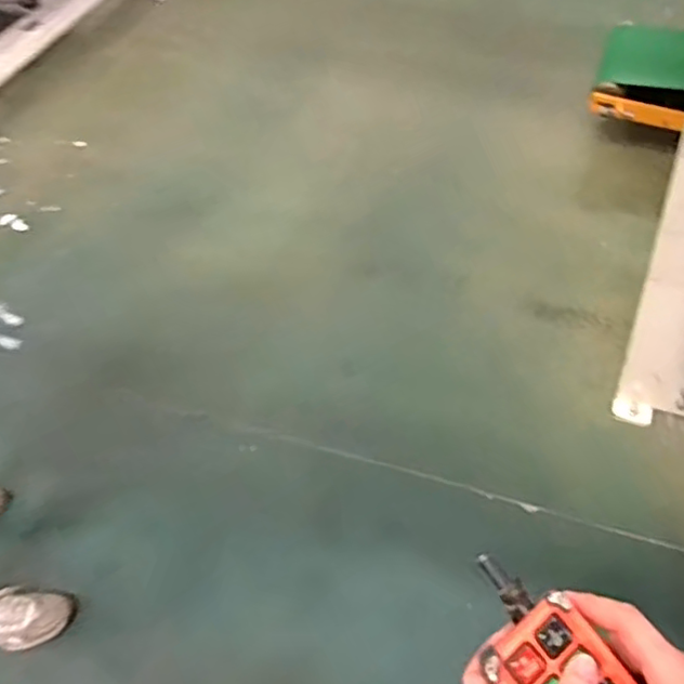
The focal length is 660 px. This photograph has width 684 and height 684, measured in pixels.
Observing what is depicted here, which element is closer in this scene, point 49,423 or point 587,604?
point 587,604

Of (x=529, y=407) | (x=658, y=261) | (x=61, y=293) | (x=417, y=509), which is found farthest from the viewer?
(x=61, y=293)

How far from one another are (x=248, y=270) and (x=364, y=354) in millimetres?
508

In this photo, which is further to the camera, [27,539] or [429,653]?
[27,539]

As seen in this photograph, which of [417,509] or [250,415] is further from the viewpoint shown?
[250,415]

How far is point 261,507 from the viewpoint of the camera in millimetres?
1677

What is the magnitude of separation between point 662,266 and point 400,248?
998mm

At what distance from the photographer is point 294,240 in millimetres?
2208

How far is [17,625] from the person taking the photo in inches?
67.62

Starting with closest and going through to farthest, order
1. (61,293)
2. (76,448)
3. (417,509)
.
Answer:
(417,509) → (76,448) → (61,293)

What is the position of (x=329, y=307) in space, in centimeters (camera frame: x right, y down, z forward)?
(-2.0, -11.4, 206.6)

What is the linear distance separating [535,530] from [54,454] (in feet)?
4.439

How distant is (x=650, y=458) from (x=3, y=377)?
1.919 meters

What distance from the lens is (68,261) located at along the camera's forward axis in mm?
2461

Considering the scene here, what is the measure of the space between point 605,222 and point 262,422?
4.069 feet

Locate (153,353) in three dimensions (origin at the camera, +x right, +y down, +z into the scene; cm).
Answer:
(-54.6, 1.9, 220.4)

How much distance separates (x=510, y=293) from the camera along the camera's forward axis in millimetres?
2032

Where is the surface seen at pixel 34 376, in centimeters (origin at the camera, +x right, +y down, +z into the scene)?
(-88.5, 8.3, 225.3)

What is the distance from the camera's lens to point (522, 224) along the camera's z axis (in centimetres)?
217.1

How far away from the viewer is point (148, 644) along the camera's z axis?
1.620 meters

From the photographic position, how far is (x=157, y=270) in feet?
7.745

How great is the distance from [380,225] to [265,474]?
84.7 cm

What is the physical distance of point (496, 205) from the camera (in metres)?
2.229
